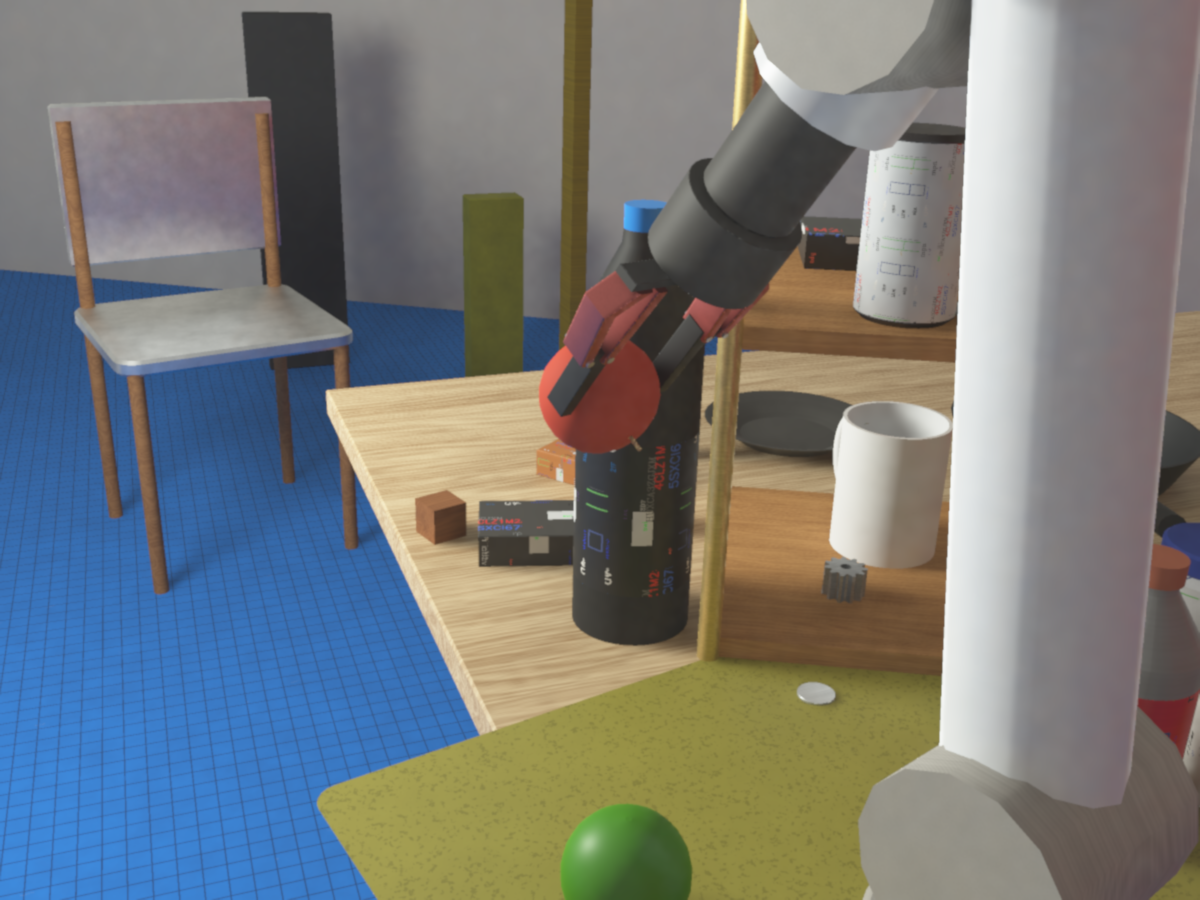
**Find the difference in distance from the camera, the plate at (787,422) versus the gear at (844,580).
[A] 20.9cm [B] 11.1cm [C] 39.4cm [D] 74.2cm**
C

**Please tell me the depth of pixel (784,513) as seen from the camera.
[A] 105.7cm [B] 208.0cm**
A

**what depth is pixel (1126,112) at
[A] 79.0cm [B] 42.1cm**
B

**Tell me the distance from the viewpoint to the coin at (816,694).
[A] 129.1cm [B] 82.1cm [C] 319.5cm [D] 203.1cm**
B

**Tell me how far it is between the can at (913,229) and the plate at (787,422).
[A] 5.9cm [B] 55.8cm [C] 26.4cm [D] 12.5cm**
B

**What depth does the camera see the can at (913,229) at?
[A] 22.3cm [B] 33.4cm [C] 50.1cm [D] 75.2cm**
D

